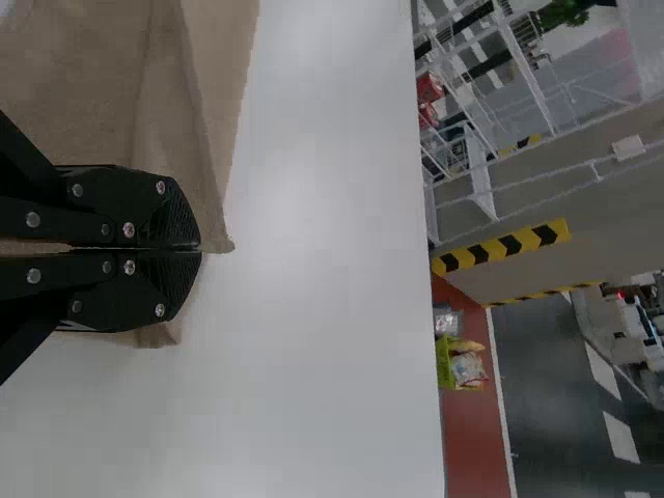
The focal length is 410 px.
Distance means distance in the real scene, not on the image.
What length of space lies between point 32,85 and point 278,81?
0.28 m

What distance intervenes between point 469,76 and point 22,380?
8.159 feet

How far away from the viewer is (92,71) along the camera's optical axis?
0.30m

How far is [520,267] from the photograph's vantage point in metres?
2.48

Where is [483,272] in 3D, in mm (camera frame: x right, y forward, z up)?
(924, 2562, -162)

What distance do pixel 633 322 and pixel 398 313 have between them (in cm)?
844.3

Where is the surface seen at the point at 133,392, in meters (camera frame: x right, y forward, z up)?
(-0.135, 0.269, -0.097)

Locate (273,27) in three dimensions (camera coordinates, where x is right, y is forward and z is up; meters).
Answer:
(-0.083, 0.533, 0.288)

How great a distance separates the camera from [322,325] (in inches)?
16.88

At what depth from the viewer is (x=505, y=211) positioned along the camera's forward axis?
2395mm

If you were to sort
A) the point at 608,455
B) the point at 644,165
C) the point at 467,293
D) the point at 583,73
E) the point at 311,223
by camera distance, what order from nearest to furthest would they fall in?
the point at 311,223
the point at 644,165
the point at 583,73
the point at 467,293
the point at 608,455

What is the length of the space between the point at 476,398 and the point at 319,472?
2.48m

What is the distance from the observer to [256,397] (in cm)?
33.9

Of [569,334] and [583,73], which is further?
[569,334]

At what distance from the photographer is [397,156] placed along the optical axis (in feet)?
2.31

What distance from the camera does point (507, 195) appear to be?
95.73 inches

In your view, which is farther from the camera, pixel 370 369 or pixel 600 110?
pixel 600 110

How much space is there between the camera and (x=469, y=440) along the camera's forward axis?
7.588 feet

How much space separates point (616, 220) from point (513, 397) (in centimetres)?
162.6

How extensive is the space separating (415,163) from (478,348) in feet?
5.23

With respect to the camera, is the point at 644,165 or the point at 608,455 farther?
the point at 608,455

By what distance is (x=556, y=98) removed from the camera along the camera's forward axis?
2.26 metres

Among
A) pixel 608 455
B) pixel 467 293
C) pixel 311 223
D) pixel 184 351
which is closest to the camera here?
pixel 184 351
